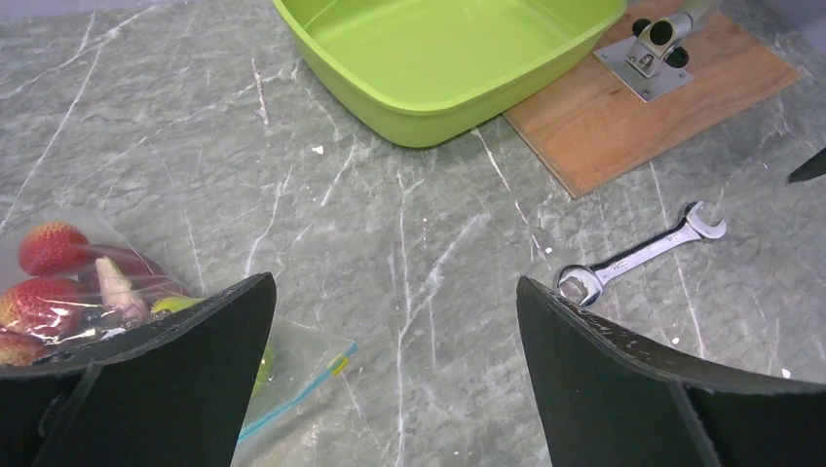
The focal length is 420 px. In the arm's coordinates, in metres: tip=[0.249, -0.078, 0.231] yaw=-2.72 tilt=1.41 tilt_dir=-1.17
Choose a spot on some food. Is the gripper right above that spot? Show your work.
Food: pixel (48, 249)
Where the gripper would land: (371, 391)
Offset right in the picture ~ -0.220 m
Offset up in the picture ~ 0.067 m
Picture right, in the arm's axes = (cos(yaw), sin(yaw)) = (cos(-2.72), sin(-2.72)) = (-0.912, -0.409)
Picture up, in the arm's axes = (-sin(yaw), cos(yaw)) = (0.409, -0.912)
Move = offset right * picture right + offset up * picture up = -0.220 * (-0.912, -0.409) + 0.067 * (0.409, -0.912) = (0.228, 0.029) m
New position = tip + move = (0.249, -0.078) + (0.228, 0.029) = (0.477, -0.049) m
Distance to move = sqrt(0.228**2 + 0.029**2) = 0.230 m
Lined up (within 0.02 m)? 0.230 >= 0.02, so no
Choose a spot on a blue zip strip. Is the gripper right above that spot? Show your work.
Blue zip strip: pixel (307, 391)
Where the gripper would land: (371, 391)
Offset right in the picture ~ -0.050 m
Offset up in the picture ~ -0.003 m
Picture right, in the arm's axes = (cos(yaw), sin(yaw)) = (cos(-2.72), sin(-2.72)) = (-0.912, -0.409)
Picture up, in the arm's axes = (-sin(yaw), cos(yaw)) = (0.409, -0.912)
Move = offset right * picture right + offset up * picture up = -0.050 * (-0.912, -0.409) + (-0.003) * (0.409, -0.912) = (0.044, 0.023) m
New position = tip + move = (0.249, -0.078) + (0.044, 0.023) = (0.293, -0.055) m
Distance to move = sqrt(0.044**2 + 0.023**2) = 0.050 m
Lined up (within 0.02 m)? 0.050 >= 0.02, so no
